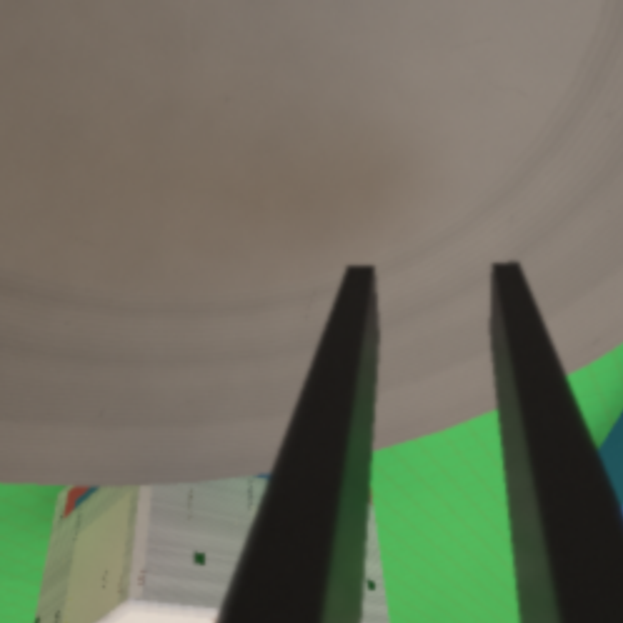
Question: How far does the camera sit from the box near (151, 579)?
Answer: Roughly 0.20 m

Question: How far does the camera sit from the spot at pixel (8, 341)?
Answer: Roughly 0.18 m

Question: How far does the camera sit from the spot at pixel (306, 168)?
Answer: Roughly 0.15 m

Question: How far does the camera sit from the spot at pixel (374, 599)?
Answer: Roughly 0.24 m

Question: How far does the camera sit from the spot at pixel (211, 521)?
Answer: Roughly 0.22 m

